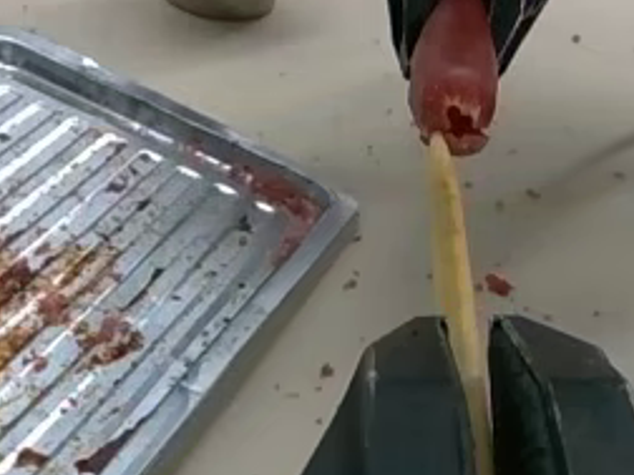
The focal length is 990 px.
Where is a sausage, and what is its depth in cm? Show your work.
Location: (451, 71)
Edge pixels: (411, 62), (496, 62)
Apparent size = 496 - 411 = 85 px
True size ≈ 1.6 cm
Distance from the camera = focal length · true size / apparent size = 990 · 1.6 / 85 = 18.6 cm
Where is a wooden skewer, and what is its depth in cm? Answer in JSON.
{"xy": [456, 275], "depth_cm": 12.9}
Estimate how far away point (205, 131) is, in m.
0.306
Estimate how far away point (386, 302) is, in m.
0.268
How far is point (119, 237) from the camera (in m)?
0.268
